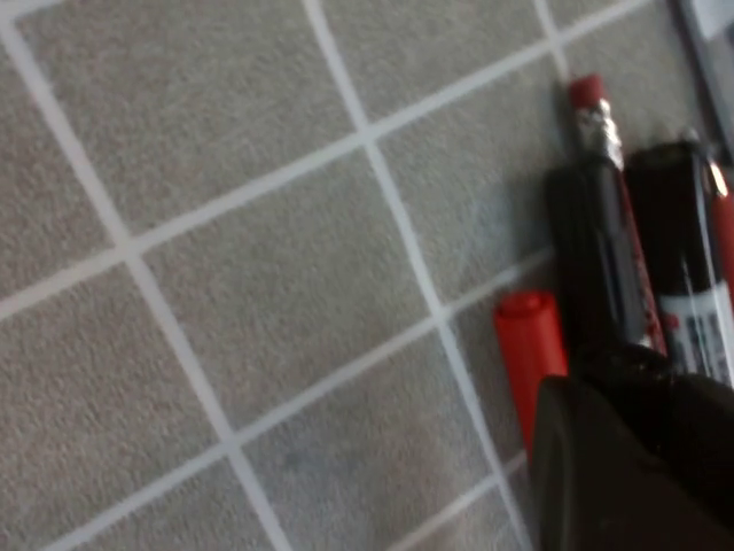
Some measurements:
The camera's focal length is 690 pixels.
Input: Checking: how far is the surface at (249, 341) from my camera right now? Give it in cm. Use a full sentence.
Output: Along the camera's viewing axis, the surface at (249, 341) is 12.7 cm out.
Input: camera to the surface at (556, 514) longer than camera to the surface at (580, 424)? (Y/N)
Output: N.
Input: distance camera the surface at (17, 449)
Give it in cm. Use a full sentence.
Output: The surface at (17, 449) lies at roughly 11.3 cm from the camera.
Input: Please report the distance between the lens and the surface at (697, 387). Give it in cm. Use a full sentence.
Output: Along the camera's viewing axis, the surface at (697, 387) is 11.1 cm out.
Input: Find the depth of the surface at (246, 186). Give it in cm. Use a full sentence.
Output: The surface at (246, 186) lies at roughly 12.4 cm from the camera.
Input: depth from camera for the surface at (311, 130)
Give it in cm. Use a full sentence.
Output: The scene depth at the surface at (311, 130) is 12.8 cm.
